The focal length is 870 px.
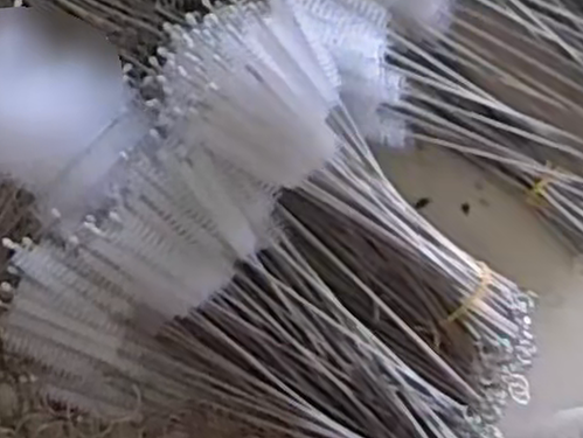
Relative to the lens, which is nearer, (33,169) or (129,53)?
(33,169)

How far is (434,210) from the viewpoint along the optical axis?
18.06 inches

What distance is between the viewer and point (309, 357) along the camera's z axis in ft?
1.33

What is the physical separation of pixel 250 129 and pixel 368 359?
0.437 ft

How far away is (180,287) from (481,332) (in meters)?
0.14

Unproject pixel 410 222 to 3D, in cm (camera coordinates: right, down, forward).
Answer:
(5.4, 0.1, 40.3)

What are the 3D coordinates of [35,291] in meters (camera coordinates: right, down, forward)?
(-0.112, 0.032, 0.376)

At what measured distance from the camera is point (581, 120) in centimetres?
42.8

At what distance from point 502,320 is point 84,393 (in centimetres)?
20.2

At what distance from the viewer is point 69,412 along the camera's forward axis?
17.33 inches

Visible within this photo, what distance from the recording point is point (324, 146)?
1.147 ft

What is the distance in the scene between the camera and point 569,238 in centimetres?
44.3

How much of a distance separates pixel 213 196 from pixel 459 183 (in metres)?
0.16

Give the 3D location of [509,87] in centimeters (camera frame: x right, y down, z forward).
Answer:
(10.3, -6.3, 41.6)

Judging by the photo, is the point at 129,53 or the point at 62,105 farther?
the point at 129,53

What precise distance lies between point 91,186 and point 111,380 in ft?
0.32

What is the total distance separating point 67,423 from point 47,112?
16.6cm

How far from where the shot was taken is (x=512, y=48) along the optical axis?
0.41m

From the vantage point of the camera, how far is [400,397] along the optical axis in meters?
0.41

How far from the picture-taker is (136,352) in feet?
1.30
